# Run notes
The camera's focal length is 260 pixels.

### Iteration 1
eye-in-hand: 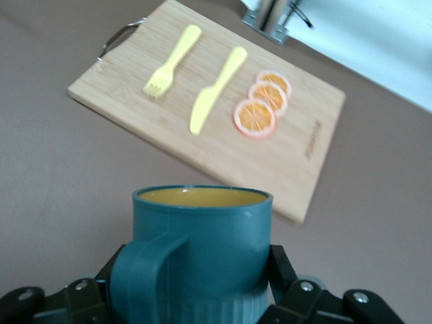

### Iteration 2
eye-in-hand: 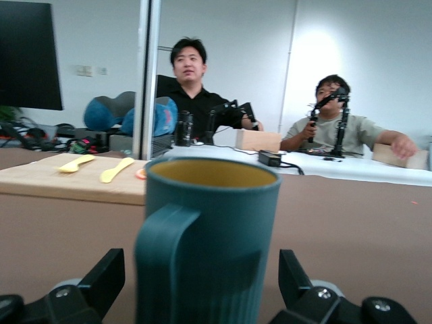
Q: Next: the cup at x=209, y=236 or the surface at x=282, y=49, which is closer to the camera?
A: The cup at x=209, y=236 is closer to the camera.
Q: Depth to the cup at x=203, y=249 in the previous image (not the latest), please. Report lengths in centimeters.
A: I'd say 10.9 cm.
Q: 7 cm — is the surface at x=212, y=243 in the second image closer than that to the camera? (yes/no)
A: no
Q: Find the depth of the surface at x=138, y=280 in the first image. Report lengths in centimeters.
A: About 9.3 cm from the camera.
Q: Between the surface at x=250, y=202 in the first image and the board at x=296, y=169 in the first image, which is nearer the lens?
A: The nearer one is the surface at x=250, y=202 in the first image.
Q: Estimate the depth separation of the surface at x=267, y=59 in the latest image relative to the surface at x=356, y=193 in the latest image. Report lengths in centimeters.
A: Something like 220.6 cm.
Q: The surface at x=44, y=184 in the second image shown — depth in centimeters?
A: The surface at x=44, y=184 in the second image shown sits about 35.1 cm away.
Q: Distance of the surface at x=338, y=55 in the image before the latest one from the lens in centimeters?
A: Looks like 49.3 cm.
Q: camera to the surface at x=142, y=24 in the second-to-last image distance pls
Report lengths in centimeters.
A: That's 38.9 cm.
